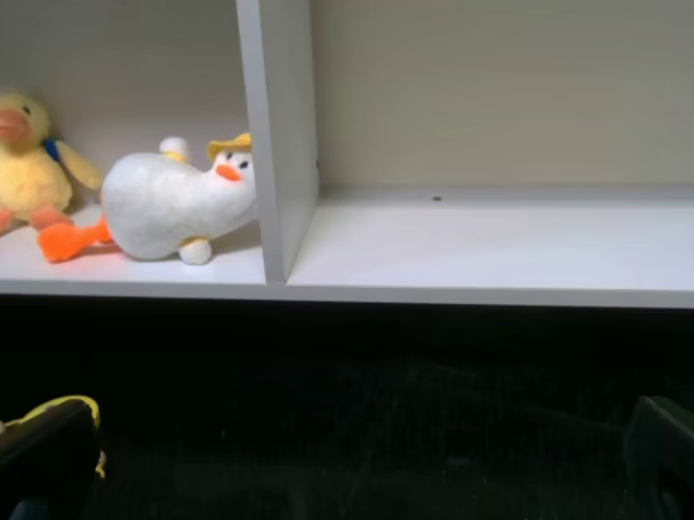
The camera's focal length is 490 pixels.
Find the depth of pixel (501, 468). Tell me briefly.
Estimated at 29.7 cm.
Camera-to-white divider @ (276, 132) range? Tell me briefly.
29.4 cm from the camera.
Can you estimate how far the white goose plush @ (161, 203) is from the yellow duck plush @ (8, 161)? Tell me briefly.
approx 18.4 cm
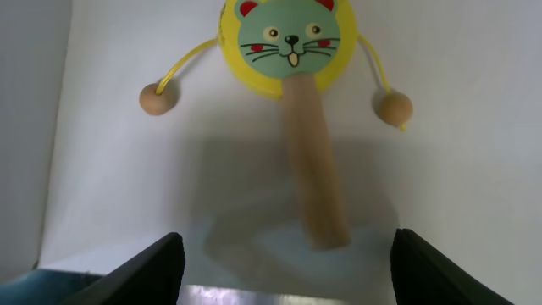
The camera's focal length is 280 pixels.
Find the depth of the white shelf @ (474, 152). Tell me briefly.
Estimated at 10.8 cm.
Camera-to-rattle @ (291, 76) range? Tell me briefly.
9.7 cm from the camera.
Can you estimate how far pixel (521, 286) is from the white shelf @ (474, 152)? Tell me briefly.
approx 5.3 cm
